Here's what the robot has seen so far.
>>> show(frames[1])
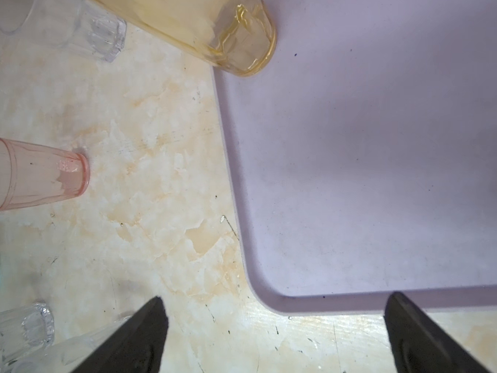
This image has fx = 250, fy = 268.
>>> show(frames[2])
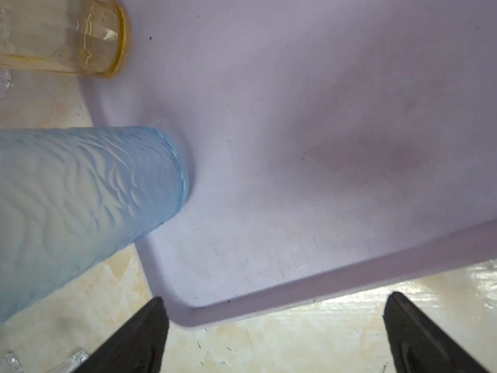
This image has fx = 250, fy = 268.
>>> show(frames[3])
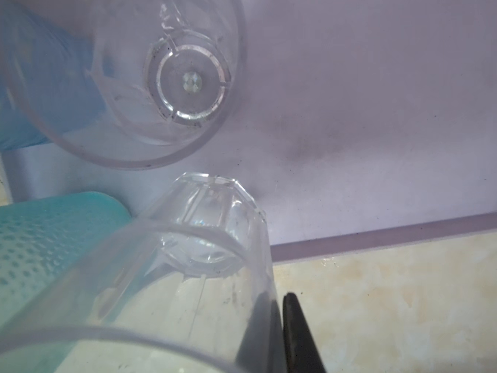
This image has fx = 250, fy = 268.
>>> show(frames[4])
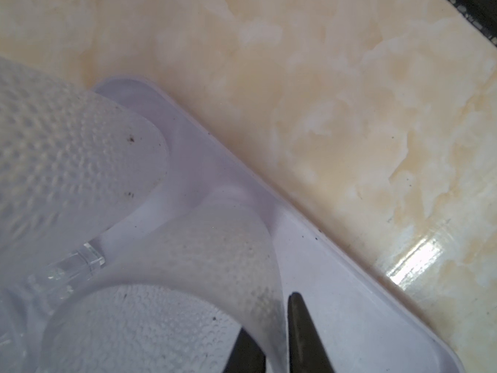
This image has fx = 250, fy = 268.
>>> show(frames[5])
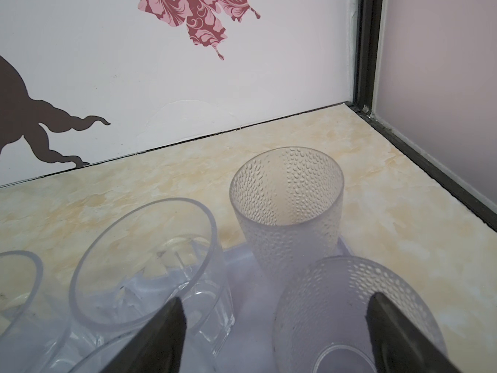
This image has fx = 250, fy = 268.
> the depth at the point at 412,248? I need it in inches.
8.5 inches
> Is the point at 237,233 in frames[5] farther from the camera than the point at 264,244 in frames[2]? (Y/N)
Y
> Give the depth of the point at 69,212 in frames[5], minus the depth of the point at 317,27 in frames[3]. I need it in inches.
8.4 inches
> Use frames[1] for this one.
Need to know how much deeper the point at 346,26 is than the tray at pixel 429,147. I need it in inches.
1.0 inches
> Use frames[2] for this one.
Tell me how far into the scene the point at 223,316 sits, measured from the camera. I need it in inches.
7.3 inches
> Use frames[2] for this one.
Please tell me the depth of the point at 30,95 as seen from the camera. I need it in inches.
11.4 inches
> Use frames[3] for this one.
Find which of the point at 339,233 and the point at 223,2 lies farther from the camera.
the point at 339,233
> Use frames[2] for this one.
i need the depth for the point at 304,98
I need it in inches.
5.3 inches
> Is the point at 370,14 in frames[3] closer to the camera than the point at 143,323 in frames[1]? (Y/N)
N
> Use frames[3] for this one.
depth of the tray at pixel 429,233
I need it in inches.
7.1 inches
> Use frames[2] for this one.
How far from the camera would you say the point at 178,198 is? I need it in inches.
7.3 inches
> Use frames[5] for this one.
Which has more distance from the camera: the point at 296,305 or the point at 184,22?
the point at 184,22
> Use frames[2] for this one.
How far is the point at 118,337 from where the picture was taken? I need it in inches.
3.2 inches
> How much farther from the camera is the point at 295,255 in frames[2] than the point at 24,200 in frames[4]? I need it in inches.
3.2 inches
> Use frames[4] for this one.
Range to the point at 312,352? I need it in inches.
2.6 inches
